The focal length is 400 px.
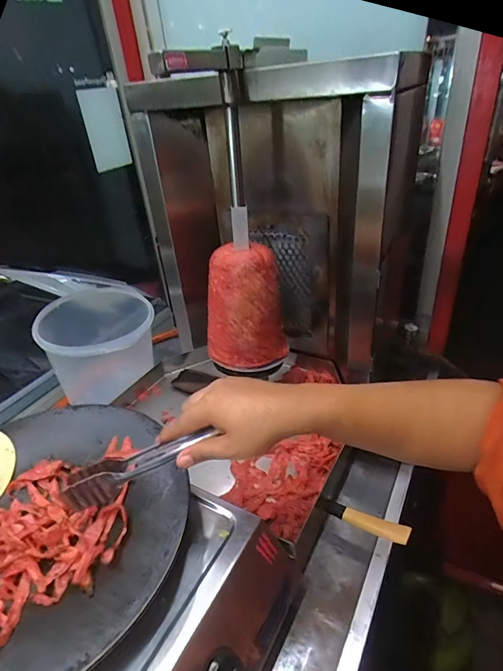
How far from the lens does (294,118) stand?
0.567 metres

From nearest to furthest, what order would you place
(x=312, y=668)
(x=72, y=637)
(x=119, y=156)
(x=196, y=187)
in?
(x=72, y=637)
(x=312, y=668)
(x=196, y=187)
(x=119, y=156)

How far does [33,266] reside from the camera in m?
2.184

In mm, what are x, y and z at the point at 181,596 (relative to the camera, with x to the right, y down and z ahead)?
(-70, 261, 404)

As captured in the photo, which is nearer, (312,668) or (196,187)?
(312,668)

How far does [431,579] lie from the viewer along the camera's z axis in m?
1.114

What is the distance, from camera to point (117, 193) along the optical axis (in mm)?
1025

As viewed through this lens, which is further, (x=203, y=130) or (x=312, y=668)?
(x=203, y=130)

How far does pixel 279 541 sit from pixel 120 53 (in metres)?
0.917

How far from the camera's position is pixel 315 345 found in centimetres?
78.6

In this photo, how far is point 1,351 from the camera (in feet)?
7.490

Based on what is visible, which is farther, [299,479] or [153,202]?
[153,202]

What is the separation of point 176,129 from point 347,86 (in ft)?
0.905

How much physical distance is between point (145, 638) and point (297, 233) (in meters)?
0.567

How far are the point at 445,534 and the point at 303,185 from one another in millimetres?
1025

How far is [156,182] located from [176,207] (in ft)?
0.559

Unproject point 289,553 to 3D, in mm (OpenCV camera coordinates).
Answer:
(46, 262, 486)

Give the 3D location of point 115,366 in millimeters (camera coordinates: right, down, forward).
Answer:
(-287, 65, 854)

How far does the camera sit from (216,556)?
43.5 centimetres

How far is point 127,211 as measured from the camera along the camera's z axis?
1055 millimetres

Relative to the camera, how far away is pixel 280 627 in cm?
44.8

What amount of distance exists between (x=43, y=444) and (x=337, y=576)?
42.4 cm

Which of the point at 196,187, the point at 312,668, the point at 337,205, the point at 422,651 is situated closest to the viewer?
the point at 312,668
